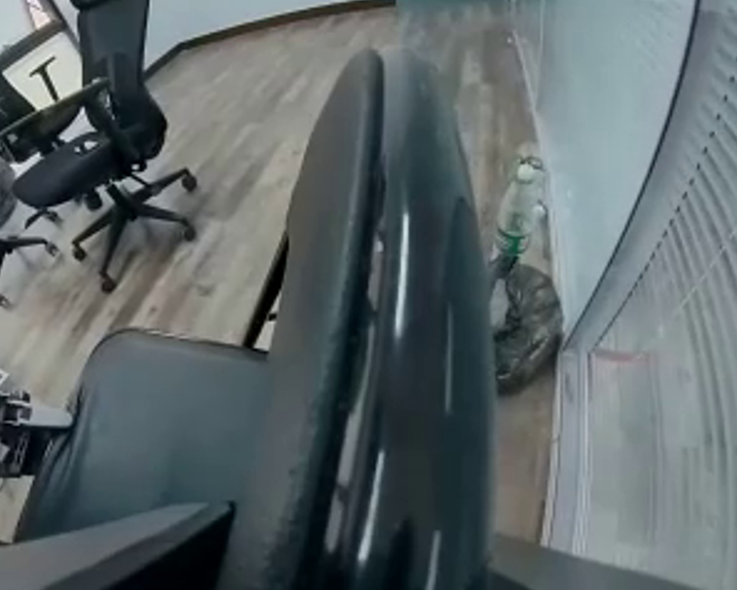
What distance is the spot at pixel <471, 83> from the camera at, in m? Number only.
1.83
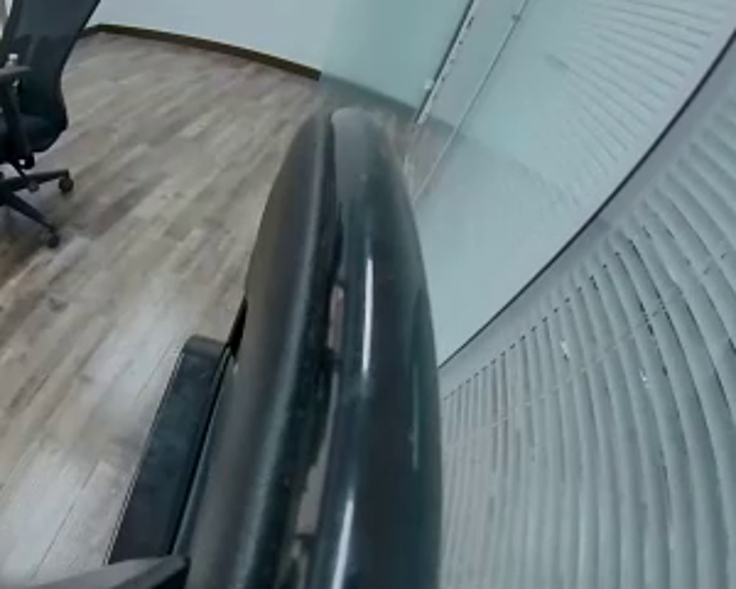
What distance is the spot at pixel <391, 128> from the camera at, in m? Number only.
3.20
